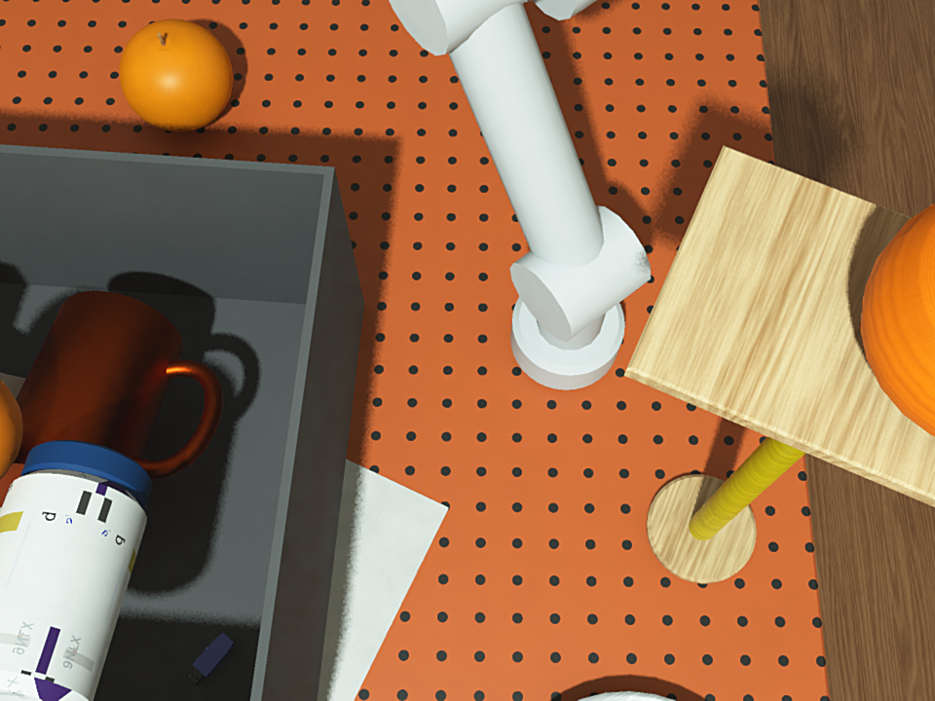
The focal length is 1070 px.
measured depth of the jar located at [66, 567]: 18 inches
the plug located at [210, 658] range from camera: 24 inches
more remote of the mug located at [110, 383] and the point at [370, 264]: The point at [370, 264]
